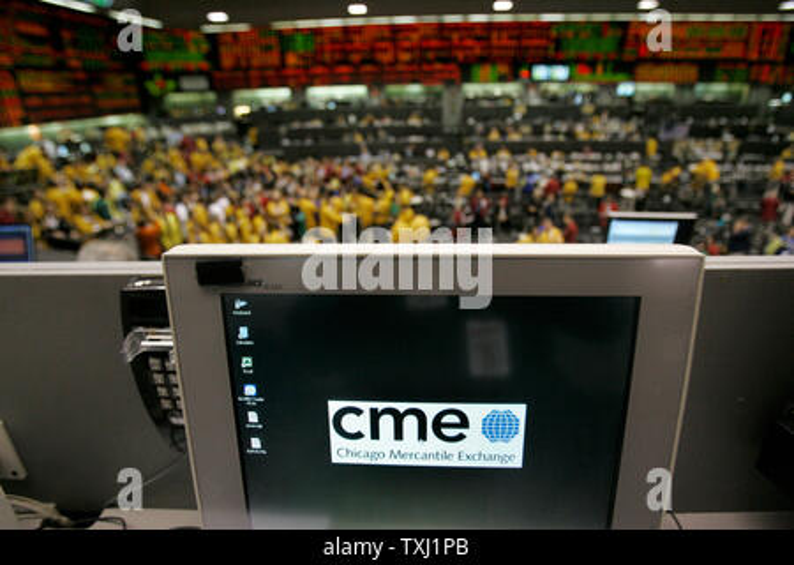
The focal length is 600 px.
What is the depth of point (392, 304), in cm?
46.9
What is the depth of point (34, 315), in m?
0.660
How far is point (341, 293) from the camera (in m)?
0.465
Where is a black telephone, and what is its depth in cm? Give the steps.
Location: (152, 355)
Opposite edges: (136, 278), (173, 447)
Apparent size = √((173 − 136)² + (447 − 278)²) = 173 px
Real size ≈ 17.0 cm
Distance = focal length × real size / apparent size = 600 × 17.0 / 173 = 59.0 cm
